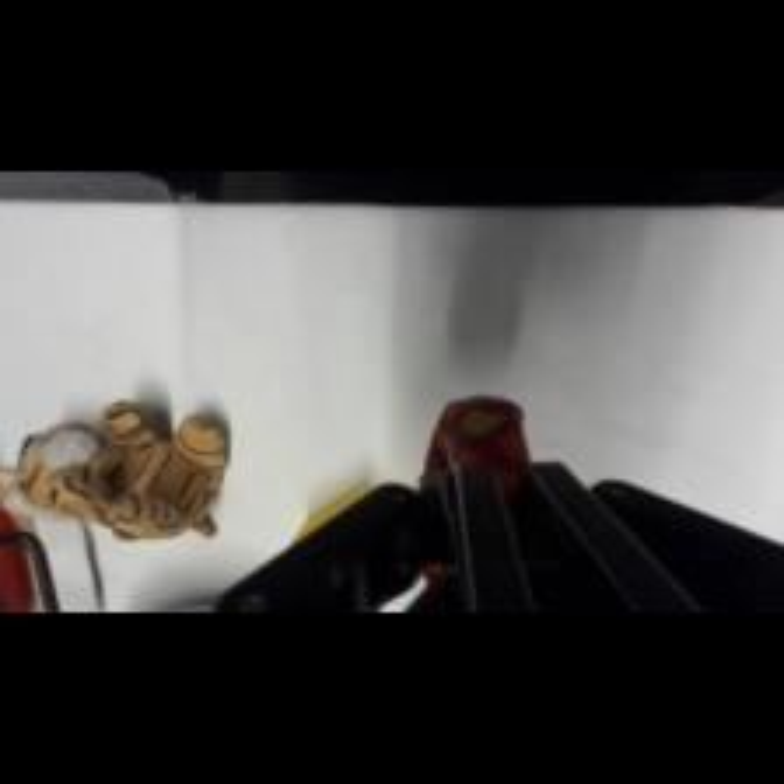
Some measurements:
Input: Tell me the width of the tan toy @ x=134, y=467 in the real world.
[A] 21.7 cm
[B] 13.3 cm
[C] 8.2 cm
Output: C
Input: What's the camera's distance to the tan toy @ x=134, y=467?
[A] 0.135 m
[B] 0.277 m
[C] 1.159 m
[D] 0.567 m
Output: B
